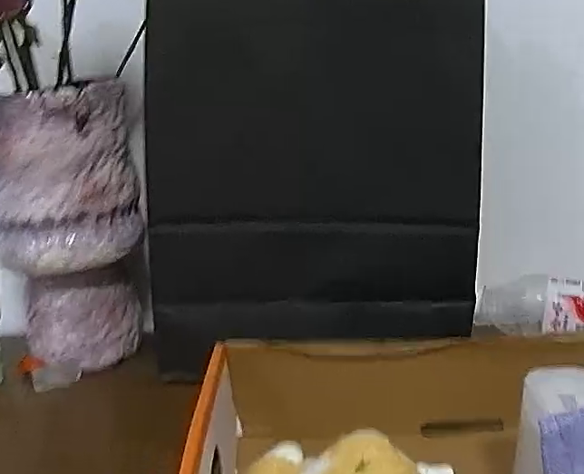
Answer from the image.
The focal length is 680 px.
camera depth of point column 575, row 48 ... 22.5 inches
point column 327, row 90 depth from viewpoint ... 19.3 inches
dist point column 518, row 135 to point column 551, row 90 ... 2.1 inches
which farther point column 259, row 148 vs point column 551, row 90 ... point column 551, row 90
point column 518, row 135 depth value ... 23.5 inches
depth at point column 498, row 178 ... 24.0 inches
